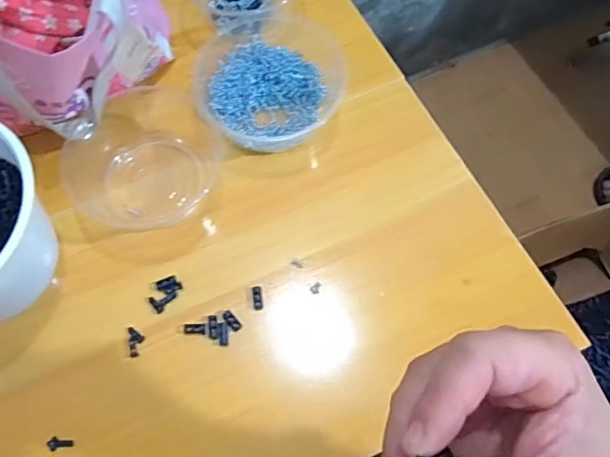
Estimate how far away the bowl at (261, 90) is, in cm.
52.7
